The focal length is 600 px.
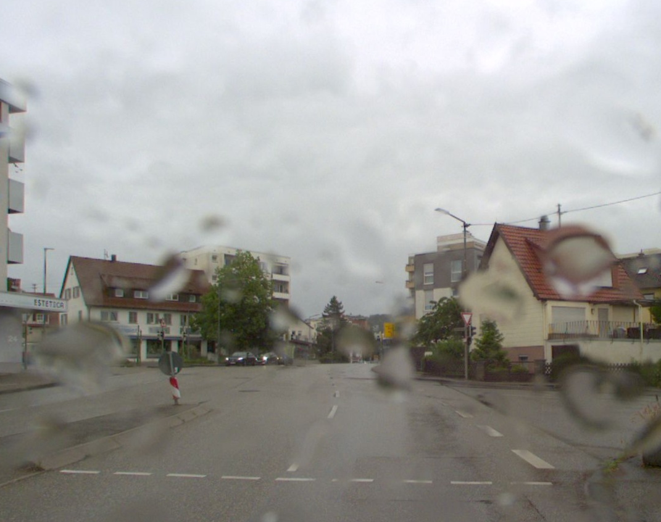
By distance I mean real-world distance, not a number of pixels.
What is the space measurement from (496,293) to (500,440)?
2686 centimetres

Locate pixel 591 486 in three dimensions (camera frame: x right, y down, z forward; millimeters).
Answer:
(2873, 2416, 5959)

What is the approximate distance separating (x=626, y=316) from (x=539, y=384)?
1170 centimetres

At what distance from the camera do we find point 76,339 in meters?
75.8

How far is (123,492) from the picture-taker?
6.58m

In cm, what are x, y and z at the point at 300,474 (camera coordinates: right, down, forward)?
(-35, 265, 735)

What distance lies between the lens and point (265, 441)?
10104 millimetres

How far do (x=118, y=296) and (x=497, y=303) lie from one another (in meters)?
54.3

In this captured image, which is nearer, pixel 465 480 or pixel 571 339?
pixel 465 480

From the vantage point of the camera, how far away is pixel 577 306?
31833 mm

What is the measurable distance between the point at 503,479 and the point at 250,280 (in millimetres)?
69969

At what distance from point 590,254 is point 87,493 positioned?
1309 inches

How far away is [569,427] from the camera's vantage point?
36.4 ft

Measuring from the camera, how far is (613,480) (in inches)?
234

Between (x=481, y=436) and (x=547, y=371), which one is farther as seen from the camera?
(x=547, y=371)

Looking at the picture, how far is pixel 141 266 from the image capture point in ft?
273

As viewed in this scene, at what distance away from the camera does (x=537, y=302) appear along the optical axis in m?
31.8

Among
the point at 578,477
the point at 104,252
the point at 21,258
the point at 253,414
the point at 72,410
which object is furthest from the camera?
the point at 104,252

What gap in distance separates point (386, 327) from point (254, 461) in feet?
179

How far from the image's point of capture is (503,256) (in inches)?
1387

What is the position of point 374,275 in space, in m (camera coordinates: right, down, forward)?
(4.98, 1.58, 62.58)

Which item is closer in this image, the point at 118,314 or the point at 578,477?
the point at 578,477

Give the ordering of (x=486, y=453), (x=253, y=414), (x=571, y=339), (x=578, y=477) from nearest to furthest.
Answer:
(x=578, y=477) < (x=486, y=453) < (x=253, y=414) < (x=571, y=339)
